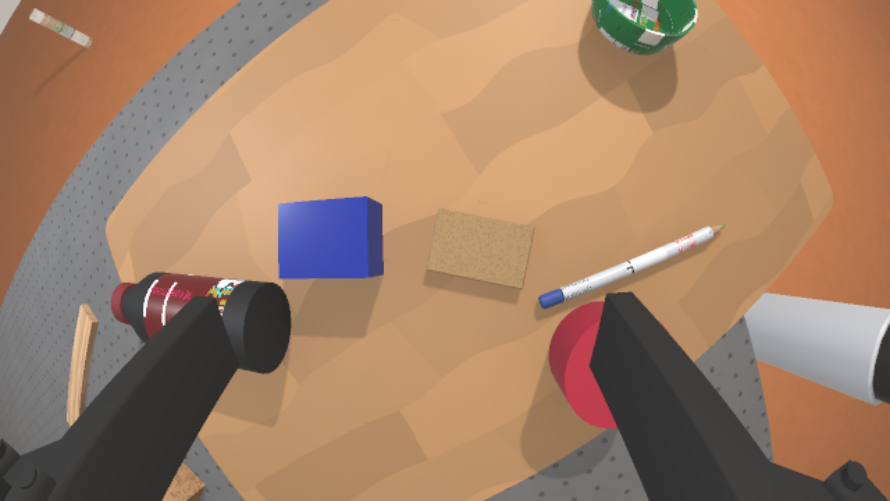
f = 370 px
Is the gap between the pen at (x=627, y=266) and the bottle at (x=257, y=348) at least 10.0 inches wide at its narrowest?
no
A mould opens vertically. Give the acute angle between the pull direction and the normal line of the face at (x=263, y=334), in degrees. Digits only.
90
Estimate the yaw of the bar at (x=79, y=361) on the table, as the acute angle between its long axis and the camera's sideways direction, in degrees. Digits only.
57
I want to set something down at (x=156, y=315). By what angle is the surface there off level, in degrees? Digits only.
6
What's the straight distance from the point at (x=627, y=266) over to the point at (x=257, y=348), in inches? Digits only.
7.9
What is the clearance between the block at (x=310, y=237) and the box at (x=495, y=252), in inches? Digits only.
1.0
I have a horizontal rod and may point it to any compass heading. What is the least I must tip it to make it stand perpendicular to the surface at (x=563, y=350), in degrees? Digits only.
1
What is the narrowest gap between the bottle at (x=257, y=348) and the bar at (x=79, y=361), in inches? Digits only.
3.6
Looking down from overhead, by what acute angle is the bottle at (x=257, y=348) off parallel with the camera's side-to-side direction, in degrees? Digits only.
2
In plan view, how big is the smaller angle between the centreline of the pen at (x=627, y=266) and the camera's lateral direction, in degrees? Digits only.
20
